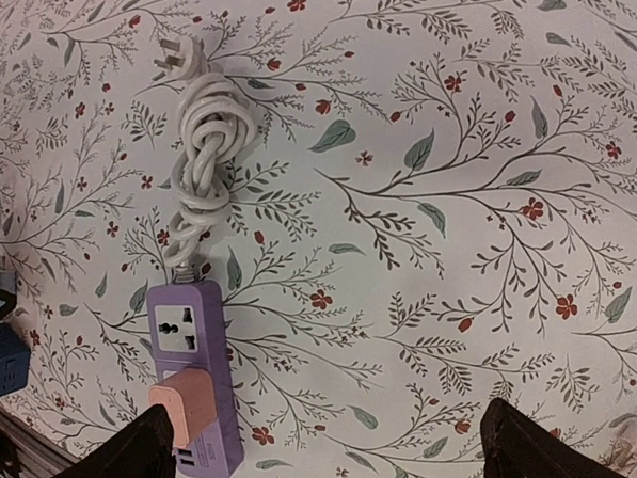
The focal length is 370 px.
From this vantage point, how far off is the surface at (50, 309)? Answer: 30.4 centimetres
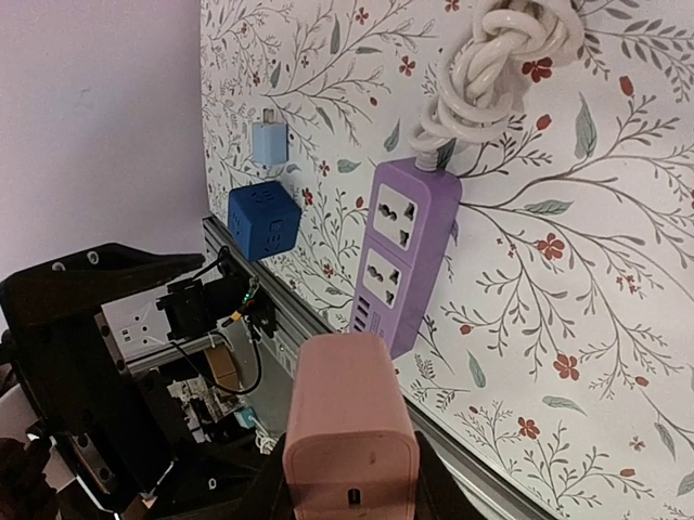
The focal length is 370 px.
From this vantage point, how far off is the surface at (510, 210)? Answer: 19.7 centimetres
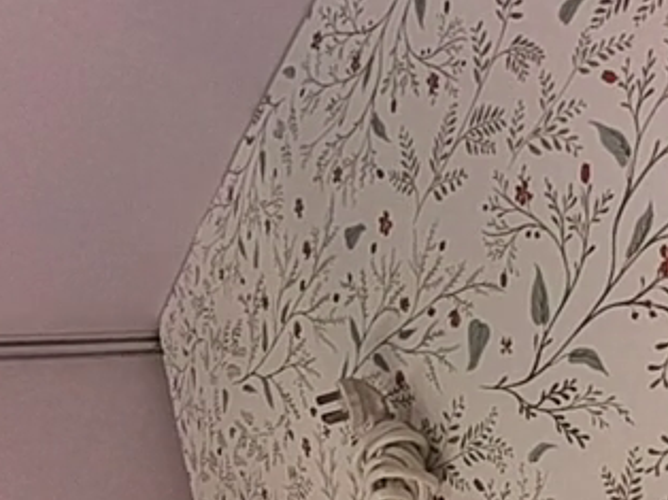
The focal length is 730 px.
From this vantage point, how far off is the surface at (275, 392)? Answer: 69.5 centimetres
